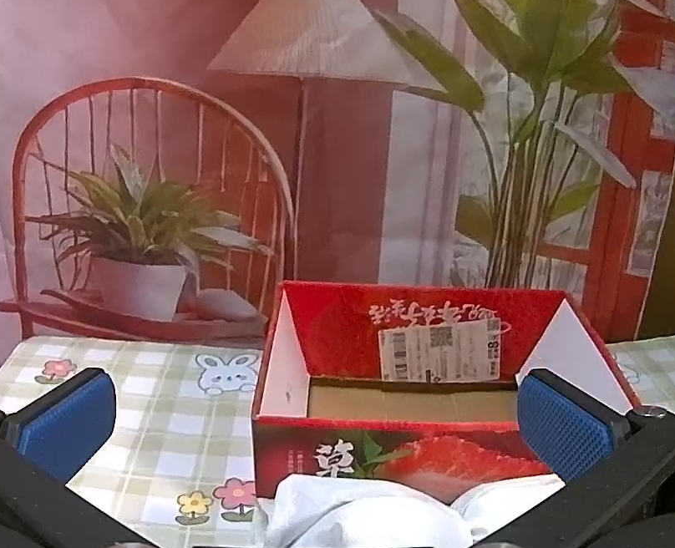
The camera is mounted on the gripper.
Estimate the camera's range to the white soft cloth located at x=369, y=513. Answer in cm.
34.3 centimeters.
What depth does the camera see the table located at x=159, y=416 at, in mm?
625 millimeters.
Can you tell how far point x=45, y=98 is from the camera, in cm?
73.8 centimeters.
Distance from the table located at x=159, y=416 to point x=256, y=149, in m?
0.341 meters.
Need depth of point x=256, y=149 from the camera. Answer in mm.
759 millimeters.
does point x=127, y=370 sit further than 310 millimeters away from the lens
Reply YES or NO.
YES.
